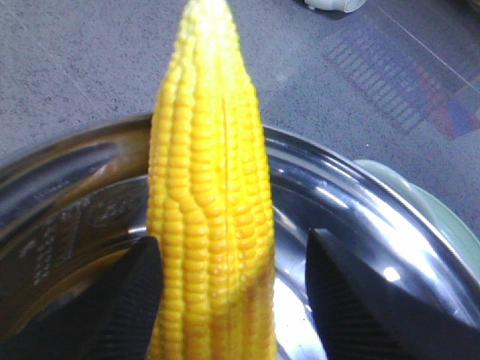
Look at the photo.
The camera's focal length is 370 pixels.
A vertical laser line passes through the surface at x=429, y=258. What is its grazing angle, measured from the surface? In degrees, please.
~46°

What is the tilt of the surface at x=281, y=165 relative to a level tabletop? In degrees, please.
~58°

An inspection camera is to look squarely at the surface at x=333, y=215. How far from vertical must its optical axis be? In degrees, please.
~75°

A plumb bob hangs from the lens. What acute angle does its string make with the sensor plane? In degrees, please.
~47°

